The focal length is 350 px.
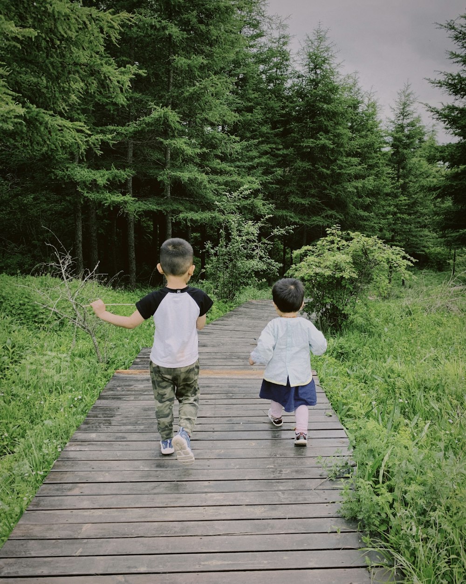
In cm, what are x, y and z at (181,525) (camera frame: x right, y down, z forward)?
(-32, 144, 214)

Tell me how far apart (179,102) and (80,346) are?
10.0 meters

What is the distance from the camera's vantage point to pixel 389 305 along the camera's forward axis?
9.10 meters

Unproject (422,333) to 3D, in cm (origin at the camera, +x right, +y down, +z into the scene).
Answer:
(366, 80, 671)

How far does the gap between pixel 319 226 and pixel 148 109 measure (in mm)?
11452

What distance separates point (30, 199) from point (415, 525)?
46.2ft

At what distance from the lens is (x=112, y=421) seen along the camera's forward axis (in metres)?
3.43

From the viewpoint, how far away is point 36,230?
1482cm

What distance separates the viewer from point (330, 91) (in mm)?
17641

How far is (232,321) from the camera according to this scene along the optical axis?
815cm

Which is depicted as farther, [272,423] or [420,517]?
[272,423]

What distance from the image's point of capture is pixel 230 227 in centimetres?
1054

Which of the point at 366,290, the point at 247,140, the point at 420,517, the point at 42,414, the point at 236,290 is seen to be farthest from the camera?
the point at 247,140

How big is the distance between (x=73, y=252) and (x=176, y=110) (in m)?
8.81

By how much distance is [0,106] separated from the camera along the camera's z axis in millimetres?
5215

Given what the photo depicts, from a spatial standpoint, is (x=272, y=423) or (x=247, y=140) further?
(x=247, y=140)

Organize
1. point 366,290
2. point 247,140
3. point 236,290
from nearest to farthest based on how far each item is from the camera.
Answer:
point 366,290 → point 236,290 → point 247,140

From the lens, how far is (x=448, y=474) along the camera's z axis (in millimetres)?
2150

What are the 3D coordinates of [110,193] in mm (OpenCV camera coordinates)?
(-3967, -3176, 11242)

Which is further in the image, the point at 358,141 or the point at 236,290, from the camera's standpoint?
the point at 358,141

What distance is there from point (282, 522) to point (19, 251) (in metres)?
15.2

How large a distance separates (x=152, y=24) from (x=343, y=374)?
1208 cm

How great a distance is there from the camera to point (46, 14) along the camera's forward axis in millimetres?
5781
